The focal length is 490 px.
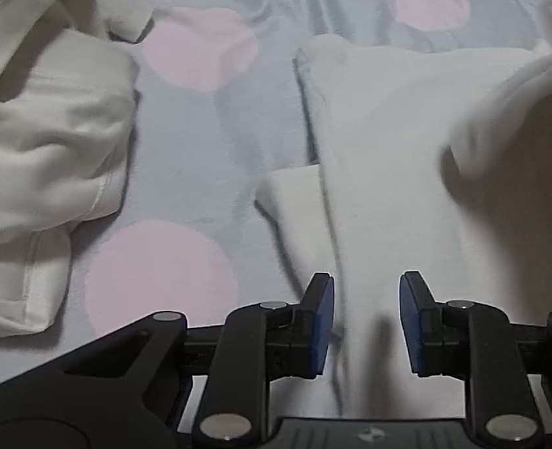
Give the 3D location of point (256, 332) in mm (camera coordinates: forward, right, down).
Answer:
(96, -4, 22)

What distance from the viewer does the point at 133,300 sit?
0.728 ft

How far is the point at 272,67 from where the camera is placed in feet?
0.934

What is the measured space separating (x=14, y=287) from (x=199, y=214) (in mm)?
99

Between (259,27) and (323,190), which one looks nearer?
(323,190)

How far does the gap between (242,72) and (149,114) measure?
0.061m

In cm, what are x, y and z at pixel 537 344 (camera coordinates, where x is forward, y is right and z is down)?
(8.8, 5.2, 2.6)

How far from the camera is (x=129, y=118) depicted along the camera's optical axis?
0.750 ft

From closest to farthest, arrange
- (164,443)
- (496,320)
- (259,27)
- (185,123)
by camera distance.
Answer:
(164,443)
(496,320)
(185,123)
(259,27)

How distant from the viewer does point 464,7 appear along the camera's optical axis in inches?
13.20

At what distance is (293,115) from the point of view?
10.72 inches

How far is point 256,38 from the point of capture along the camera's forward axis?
29.3 centimetres

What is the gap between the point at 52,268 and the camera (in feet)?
0.684

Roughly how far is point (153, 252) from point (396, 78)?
0.167 metres

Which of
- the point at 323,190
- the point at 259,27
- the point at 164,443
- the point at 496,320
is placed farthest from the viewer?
the point at 259,27

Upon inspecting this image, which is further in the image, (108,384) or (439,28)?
(439,28)

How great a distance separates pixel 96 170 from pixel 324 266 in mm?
113

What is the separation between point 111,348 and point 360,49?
252 millimetres

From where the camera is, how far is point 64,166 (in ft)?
0.641

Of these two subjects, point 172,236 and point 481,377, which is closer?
point 481,377

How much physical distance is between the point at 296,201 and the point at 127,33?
0.509ft

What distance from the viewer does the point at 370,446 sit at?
0.061 metres

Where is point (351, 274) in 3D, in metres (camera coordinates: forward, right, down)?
(0.202, 0.031, 0.021)
